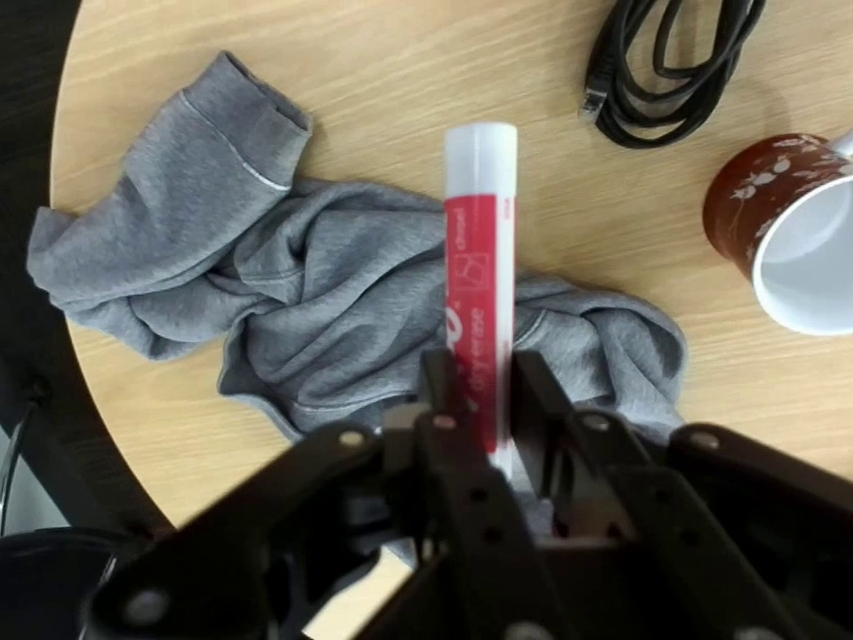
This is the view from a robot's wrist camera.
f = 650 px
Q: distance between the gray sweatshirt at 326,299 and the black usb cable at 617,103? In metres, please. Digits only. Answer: 0.217
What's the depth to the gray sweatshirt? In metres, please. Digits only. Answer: 0.416
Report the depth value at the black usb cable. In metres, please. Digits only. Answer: 0.403
